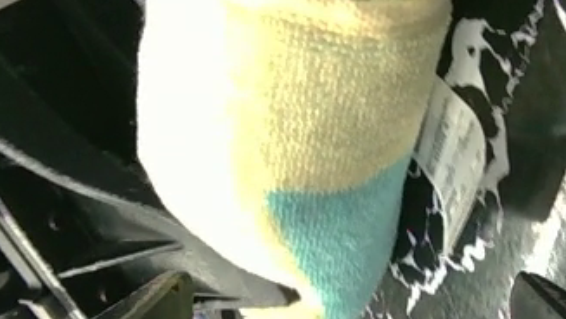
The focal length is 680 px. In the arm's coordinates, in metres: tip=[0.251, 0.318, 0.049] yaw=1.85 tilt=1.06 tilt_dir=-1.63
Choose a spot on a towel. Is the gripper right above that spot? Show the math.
Towel: pixel (300, 9)
Spot straight below the gripper: (492, 230)
Error right in the image ≈ -0.010 m
Error up in the image ≈ 0.059 m
Image right, in the arm's axes = (cos(yaw), sin(yaw)) = (cos(1.85), sin(1.85)) = (-0.276, 0.961)
Image up, in the arm's axes = (-sin(yaw), cos(yaw)) = (-0.961, -0.276)
Move = error right × image right + error up × image up = -0.010 × (-0.276, 0.961) + 0.059 × (-0.961, -0.276) = (-0.054, -0.026) m
New position = tip + move = (0.251, 0.318) + (-0.054, -0.026) = (0.197, 0.292) m
Distance to move = √((-0.054)² + (-0.026)²) = 0.060 m
Lined up (within 0.02 m)? 0.060 ≥ 0.02, so no
